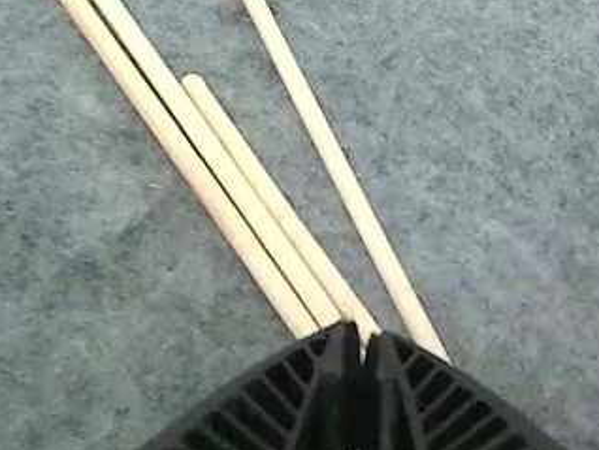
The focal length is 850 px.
i need the depth for the loose wooden chopsticks at (191, 132)
Give it in cm.
21.4 cm.
Say the depth of the spot at pixel (63, 166). Give it in cm.
20.2 cm.
Which has the larger depth value, the spot at pixel (149, 358) or the spot at pixel (313, 177)?
The spot at pixel (313, 177).
